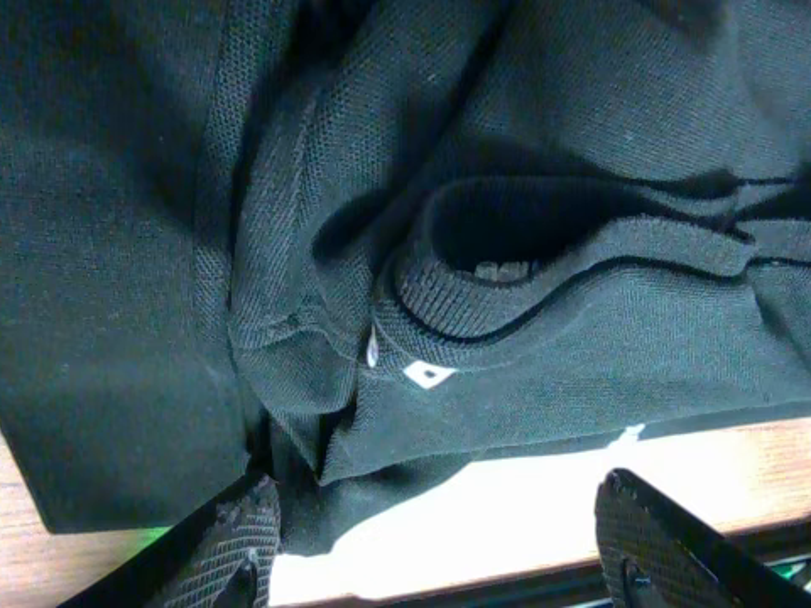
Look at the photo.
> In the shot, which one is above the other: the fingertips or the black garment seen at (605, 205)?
the black garment seen at (605, 205)
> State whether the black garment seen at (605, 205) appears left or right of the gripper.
right
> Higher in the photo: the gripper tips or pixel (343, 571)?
the gripper tips
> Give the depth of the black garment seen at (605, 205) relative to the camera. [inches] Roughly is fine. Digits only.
5
